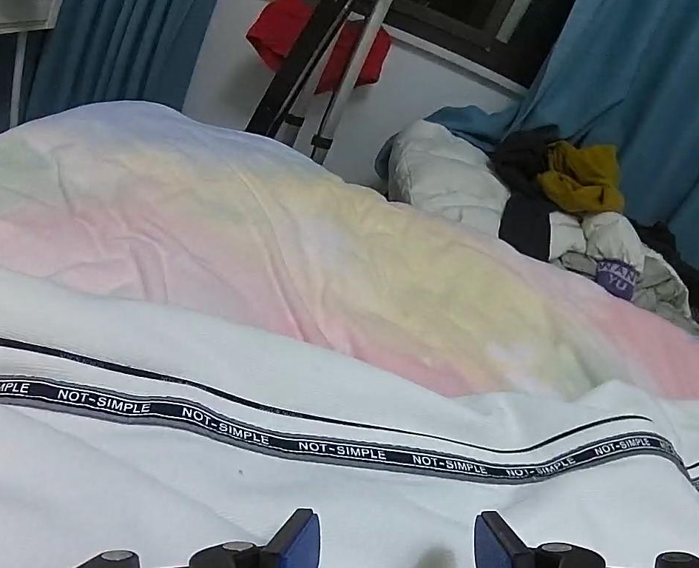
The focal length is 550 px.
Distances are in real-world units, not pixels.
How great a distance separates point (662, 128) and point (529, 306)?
1356 mm

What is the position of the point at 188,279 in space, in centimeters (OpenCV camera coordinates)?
(-10.9, -0.6, 36.7)

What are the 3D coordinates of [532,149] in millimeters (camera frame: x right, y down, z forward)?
(464, -366, 1367)

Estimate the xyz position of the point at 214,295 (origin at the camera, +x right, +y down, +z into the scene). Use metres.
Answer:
(-0.090, 0.006, 0.365)

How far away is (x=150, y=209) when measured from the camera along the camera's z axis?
0.418 metres

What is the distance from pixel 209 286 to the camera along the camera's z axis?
1.216 feet

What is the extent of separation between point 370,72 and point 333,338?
51.97 inches

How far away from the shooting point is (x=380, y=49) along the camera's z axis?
1509 millimetres

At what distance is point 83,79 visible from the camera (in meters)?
1.578

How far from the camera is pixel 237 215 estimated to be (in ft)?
1.509

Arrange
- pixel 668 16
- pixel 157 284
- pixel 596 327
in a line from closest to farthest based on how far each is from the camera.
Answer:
pixel 157 284 < pixel 596 327 < pixel 668 16

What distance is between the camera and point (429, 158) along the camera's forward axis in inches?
49.75

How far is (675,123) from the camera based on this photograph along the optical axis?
4.971 feet

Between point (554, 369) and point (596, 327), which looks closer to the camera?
point (554, 369)

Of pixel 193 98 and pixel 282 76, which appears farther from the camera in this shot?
pixel 193 98

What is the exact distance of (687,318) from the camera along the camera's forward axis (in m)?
1.253

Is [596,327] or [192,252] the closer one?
[192,252]

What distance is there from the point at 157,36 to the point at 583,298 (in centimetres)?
149.0

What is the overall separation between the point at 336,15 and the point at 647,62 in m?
1.103

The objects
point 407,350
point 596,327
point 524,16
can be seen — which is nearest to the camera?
point 407,350

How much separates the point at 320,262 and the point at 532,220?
0.866 meters

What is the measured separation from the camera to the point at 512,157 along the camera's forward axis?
4.426 feet

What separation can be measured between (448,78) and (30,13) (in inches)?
49.54
